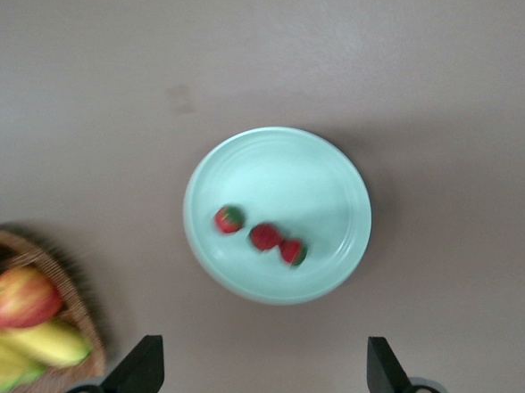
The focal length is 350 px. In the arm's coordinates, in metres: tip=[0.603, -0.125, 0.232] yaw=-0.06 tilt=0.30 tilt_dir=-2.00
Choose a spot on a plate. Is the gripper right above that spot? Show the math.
Plate: pixel (290, 180)
Going straight down, the gripper lands at: (302, 192)
Gap right in the image ≈ -0.013 m
Gap up in the image ≈ 0.014 m
Image right, in the arm's axes = (cos(yaw), sin(yaw)) = (cos(-0.06), sin(-0.06)) = (0.998, -0.060)
Image up, in the arm's axes = (-sin(yaw), cos(yaw)) = (0.060, 0.998)
Move = gap right × image right + gap up × image up = -0.013 × (0.998, -0.060) + 0.014 × (0.060, 0.998) = (-0.012, 0.015) m
New position = tip + move = (0.603, -0.125) + (-0.012, 0.015) = (0.591, -0.110) m
Length of the move = √((-0.012)² + 0.015²) = 0.019 m
Lined up (within 0.02 m)? 0.019 < 0.02, so yes
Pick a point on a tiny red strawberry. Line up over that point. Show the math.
Tiny red strawberry: pixel (229, 218)
Going straight down, the gripper lands at: (302, 192)
Gap right in the image ≈ -0.080 m
Gap up in the image ≈ -0.024 m
Image right, in the arm's axes = (cos(yaw), sin(yaw)) = (cos(-0.06), sin(-0.06)) = (0.998, -0.060)
Image up, in the arm's axes = (-sin(yaw), cos(yaw)) = (0.060, 0.998)
Move = gap right × image right + gap up × image up = -0.080 × (0.998, -0.060) + (-0.024) × (0.060, 0.998) = (-0.081, -0.019) m
New position = tip + move = (0.603, -0.125) + (-0.081, -0.019) = (0.522, -0.144) m
Length of the move = √((-0.081)² + (-0.019)²) = 0.083 m
Lined up already (within 0.02 m)? 0.083 ≥ 0.02, so no
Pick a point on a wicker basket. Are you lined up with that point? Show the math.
Wicker basket: pixel (20, 249)
Going straight down, the gripper lands at: (302, 192)
Gap right in the image ≈ -0.329 m
Gap up in the image ≈ -0.061 m
Image right, in the arm's axes = (cos(yaw), sin(yaw)) = (cos(-0.06), sin(-0.06)) = (0.998, -0.060)
Image up, in the arm's axes = (-sin(yaw), cos(yaw)) = (0.060, 0.998)
Move = gap right × image right + gap up × image up = -0.329 × (0.998, -0.060) + (-0.061) × (0.060, 0.998) = (-0.332, -0.041) m
New position = tip + move = (0.603, -0.125) + (-0.332, -0.041) = (0.271, -0.166) m
Length of the move = √((-0.332)² + (-0.041)²) = 0.335 m
Lined up (within 0.02 m)? 0.335 ≥ 0.02, so no
